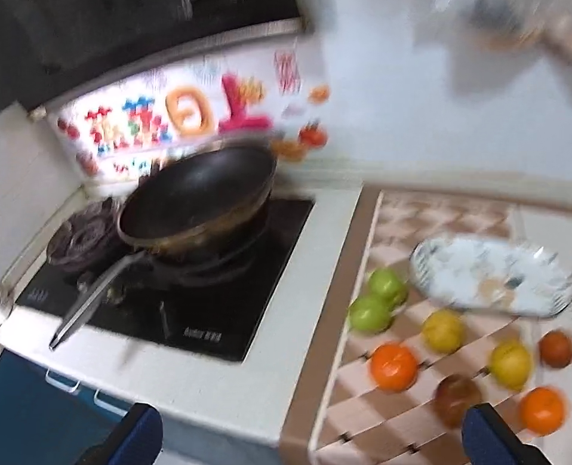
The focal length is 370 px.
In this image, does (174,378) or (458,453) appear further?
(174,378)

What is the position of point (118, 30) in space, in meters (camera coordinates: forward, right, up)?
(0.474, -0.264, 0.331)

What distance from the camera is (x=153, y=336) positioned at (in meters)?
0.567

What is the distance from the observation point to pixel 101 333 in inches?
23.83

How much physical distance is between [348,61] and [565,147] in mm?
455

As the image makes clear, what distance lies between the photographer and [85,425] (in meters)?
0.903

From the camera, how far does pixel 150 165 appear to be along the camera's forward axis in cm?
95.4

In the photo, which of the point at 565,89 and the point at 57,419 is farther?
the point at 57,419

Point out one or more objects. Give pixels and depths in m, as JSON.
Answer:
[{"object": "black wok", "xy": [200, 207], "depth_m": 0.729}, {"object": "stove", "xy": [187, 311], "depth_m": 0.595}]

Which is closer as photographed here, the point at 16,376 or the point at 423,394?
the point at 423,394

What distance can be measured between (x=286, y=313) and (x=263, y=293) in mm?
59

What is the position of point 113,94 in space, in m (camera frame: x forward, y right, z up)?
(0.823, -0.441, 0.370)

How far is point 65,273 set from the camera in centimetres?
78.2

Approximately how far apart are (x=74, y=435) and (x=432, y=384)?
1047 mm

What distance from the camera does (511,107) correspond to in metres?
0.564

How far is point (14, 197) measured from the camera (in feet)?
2.789

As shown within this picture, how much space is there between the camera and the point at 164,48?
2.000 ft

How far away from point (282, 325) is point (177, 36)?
21.44 inches
